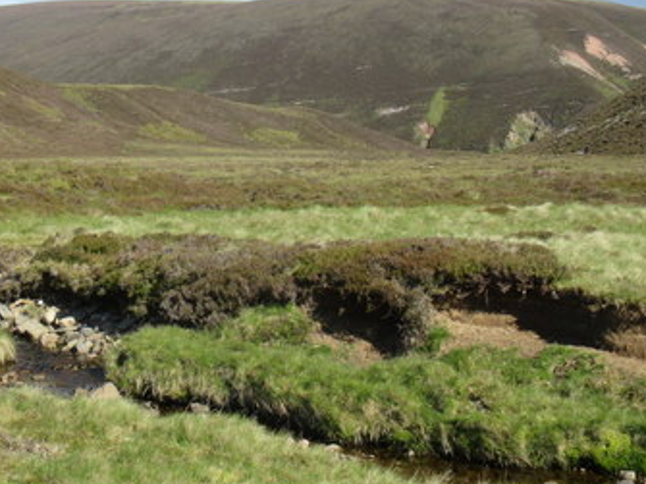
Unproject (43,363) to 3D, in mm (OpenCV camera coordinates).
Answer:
(-7232, 3144, 21565)

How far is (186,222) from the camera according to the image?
36.0 metres

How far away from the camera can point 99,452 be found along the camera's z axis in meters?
14.1

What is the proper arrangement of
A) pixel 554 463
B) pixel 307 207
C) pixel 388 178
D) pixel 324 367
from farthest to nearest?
1. pixel 388 178
2. pixel 307 207
3. pixel 324 367
4. pixel 554 463

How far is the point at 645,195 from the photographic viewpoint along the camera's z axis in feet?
152

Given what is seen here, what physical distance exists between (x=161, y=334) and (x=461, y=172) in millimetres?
50612

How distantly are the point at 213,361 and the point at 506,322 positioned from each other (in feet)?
23.3

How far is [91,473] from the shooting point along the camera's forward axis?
12904 mm

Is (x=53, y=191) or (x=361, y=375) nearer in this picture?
(x=361, y=375)

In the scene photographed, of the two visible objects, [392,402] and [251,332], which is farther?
[251,332]

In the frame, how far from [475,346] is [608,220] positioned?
17.9 meters

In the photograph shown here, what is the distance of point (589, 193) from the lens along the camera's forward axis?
48.4 meters

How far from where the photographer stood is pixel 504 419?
16.3 meters

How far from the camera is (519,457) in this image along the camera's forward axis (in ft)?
51.5

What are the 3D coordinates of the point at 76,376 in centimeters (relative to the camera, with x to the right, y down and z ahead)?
(-606, 331, 2049)

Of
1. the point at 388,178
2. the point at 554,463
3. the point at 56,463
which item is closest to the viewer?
the point at 56,463

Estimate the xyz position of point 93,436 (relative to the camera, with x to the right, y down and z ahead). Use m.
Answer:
(-4.15, 3.53, 15.14)

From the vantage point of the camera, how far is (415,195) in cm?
4935

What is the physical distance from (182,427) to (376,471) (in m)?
3.83

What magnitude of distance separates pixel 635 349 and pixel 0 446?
1317cm

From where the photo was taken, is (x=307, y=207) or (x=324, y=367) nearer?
(x=324, y=367)

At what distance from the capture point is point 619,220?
34788mm

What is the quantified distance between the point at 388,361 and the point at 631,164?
2309 inches
